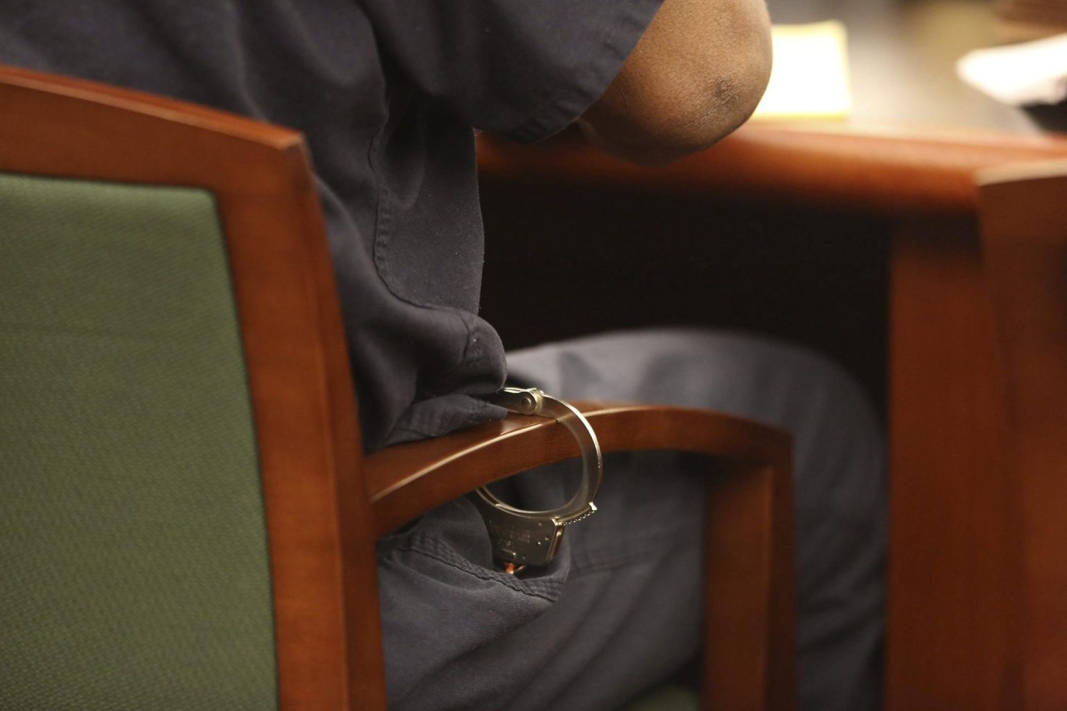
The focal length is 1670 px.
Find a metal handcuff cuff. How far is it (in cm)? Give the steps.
Location: (541, 525)
Edge pixels: (519, 569), (563, 401)
Span in the image = √((563 - 519)² + (569 - 401)²) = 174 px
Actual span ≈ 10.1 cm
Distance = focal length × actual span / span in the image = 1670 × 10.1 / 174 = 96.9 cm
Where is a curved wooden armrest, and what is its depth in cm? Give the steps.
Location: (549, 444)
Edge pixels: (367, 479), (786, 434)
Span in the image = √((786 - 367)² + (479 - 434)²) = 421 px
Actual span ≈ 23.5 cm
Distance = focal length × actual span / span in the image = 1670 × 23.5 / 421 = 93.2 cm
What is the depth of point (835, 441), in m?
1.362
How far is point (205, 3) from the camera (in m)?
0.814
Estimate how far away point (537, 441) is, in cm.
94.1
